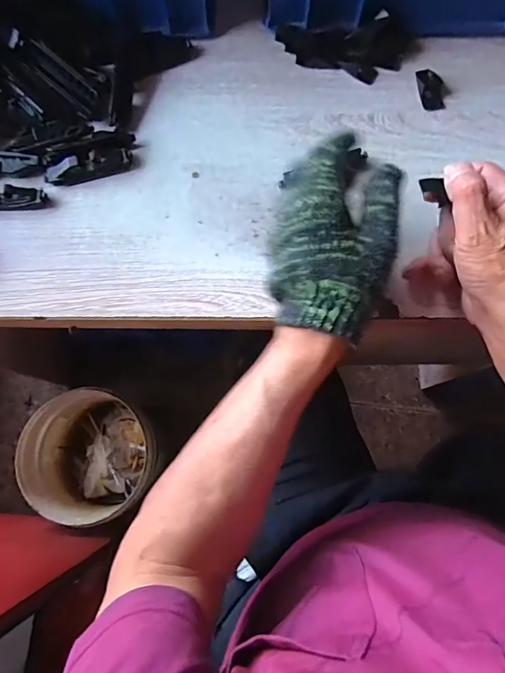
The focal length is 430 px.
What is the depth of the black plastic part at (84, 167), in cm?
40.3
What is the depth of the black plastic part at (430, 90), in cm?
41.8
